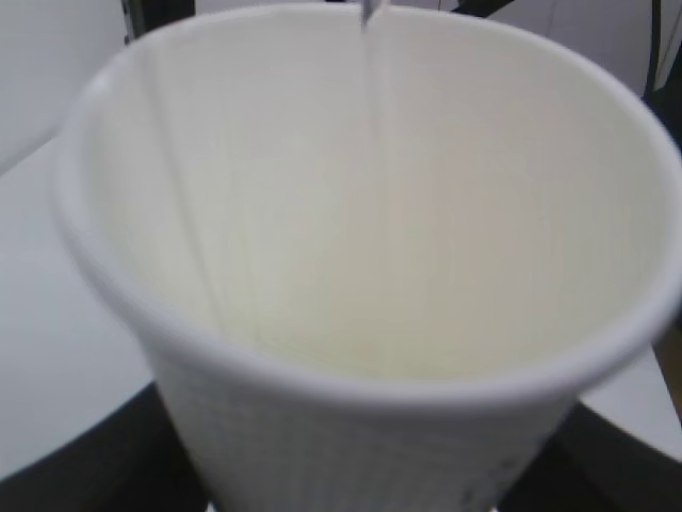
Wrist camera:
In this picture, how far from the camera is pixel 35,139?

58.7cm

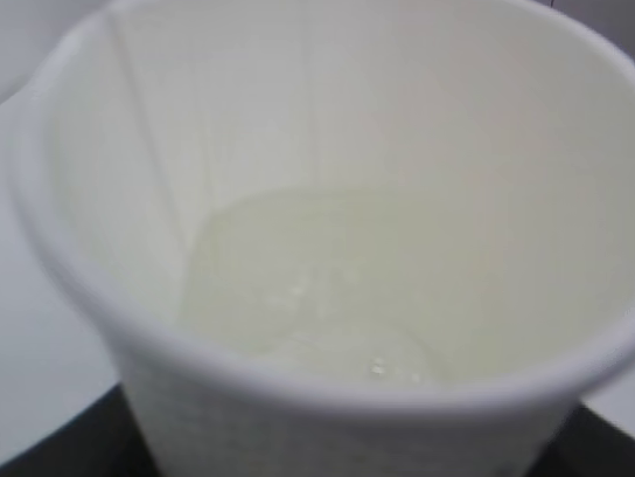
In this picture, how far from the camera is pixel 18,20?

60.4cm

